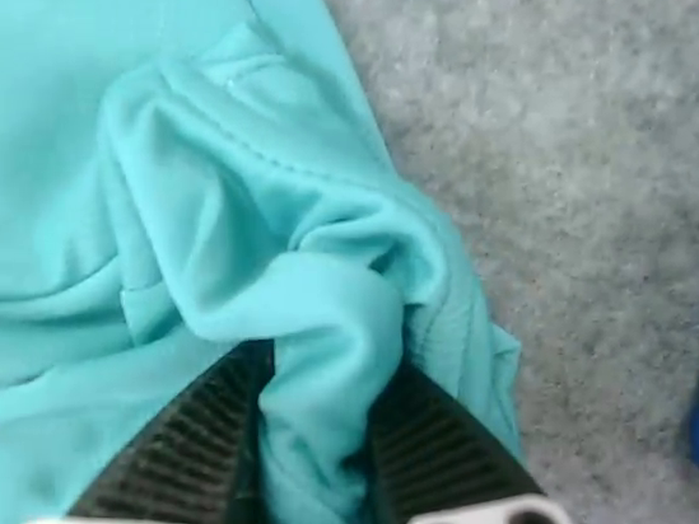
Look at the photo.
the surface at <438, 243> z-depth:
0.100 m.
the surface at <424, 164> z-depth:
0.117 m.
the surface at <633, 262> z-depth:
0.122 m.
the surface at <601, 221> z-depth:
0.120 m.
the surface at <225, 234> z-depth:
0.106 m.
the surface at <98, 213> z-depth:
0.114 m.
